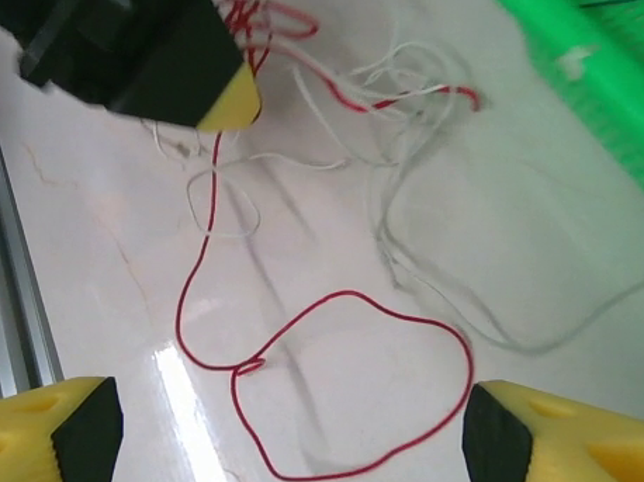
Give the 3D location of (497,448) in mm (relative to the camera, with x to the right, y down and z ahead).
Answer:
(26, 31, 85)

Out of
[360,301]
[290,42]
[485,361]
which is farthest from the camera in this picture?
[290,42]

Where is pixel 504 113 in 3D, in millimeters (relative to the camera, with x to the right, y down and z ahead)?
(87, -62, 269)

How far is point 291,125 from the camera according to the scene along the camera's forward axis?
29.6 cm

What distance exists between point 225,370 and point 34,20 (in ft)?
0.548

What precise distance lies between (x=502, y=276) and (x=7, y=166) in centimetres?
30.1

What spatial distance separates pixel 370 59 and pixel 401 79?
2.2 centimetres

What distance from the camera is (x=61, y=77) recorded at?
0.171 metres

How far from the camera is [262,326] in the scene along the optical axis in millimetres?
262

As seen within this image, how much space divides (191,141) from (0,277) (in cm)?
13.6

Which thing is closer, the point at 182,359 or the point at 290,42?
the point at 182,359

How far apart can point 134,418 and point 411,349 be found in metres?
0.134

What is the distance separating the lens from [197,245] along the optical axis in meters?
0.285

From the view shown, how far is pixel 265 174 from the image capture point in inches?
11.39

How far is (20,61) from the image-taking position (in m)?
0.168

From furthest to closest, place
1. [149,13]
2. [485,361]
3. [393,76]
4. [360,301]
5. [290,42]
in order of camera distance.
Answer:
[290,42] → [393,76] → [360,301] → [485,361] → [149,13]

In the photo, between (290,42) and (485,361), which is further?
(290,42)

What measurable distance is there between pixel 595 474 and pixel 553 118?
0.226 m

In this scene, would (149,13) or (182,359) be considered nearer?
(149,13)

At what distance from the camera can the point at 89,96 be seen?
8.02 inches

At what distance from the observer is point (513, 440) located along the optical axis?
79 mm

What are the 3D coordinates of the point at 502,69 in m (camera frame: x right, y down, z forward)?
(0.090, -0.086, 0.277)

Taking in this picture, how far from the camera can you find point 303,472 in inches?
9.32
